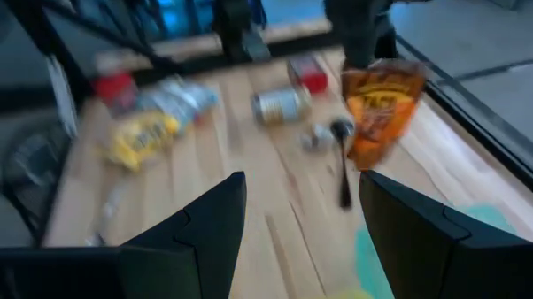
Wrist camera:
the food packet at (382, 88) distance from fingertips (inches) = 6.3
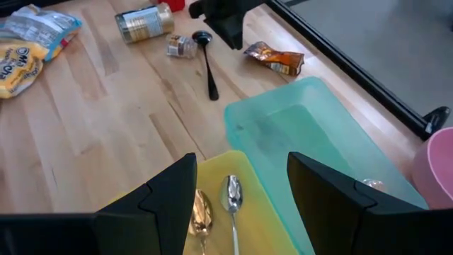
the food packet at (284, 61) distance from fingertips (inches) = 15.9
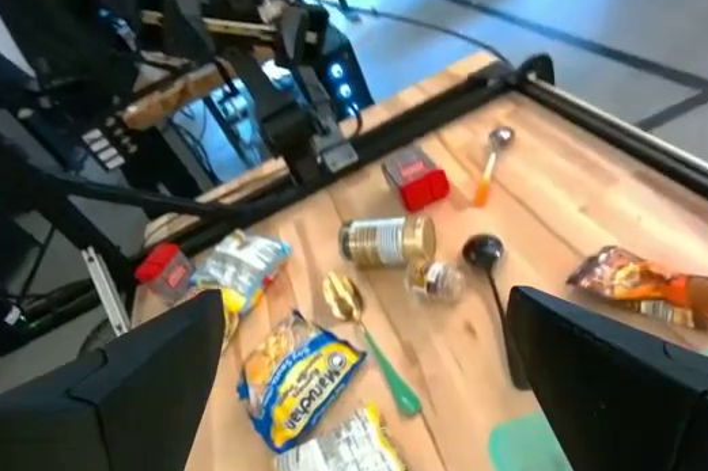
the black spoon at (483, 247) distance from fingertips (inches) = 17.0
